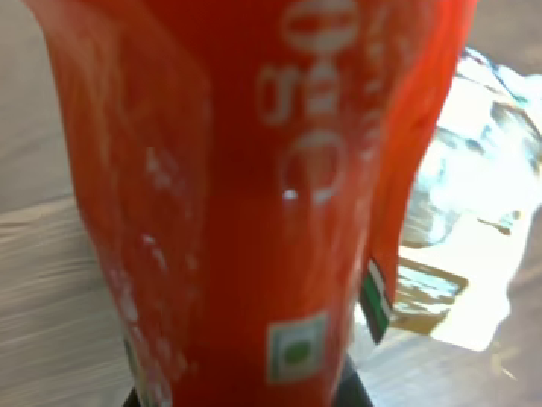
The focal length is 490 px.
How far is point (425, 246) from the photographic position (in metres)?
0.384

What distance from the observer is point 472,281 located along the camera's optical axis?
38.8cm

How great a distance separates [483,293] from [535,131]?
0.422 ft

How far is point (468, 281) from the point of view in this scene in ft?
1.273

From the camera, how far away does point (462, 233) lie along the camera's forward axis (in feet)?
1.268

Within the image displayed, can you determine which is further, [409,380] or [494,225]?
[409,380]

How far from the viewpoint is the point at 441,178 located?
0.383 metres

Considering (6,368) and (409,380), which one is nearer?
(6,368)

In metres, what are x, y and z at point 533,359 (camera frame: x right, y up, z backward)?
(0.220, -0.130, -0.435)

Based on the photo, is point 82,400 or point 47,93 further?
point 82,400

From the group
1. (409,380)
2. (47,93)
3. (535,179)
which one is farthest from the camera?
(409,380)

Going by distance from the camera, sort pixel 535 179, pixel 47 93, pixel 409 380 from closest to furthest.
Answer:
pixel 47 93, pixel 535 179, pixel 409 380

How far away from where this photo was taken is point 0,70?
0.360 meters

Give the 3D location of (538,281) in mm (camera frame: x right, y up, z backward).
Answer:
(221, -64, -428)

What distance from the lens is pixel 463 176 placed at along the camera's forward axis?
1.258ft

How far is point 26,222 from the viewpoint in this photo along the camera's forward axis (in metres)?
0.374

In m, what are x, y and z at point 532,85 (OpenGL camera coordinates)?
(0.196, 0.089, -0.380)

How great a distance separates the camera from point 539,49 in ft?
1.337

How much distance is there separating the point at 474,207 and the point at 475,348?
4.93 inches

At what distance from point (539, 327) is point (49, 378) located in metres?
0.406

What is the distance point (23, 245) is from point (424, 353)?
13.23 inches

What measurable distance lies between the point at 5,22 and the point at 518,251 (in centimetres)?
43.6
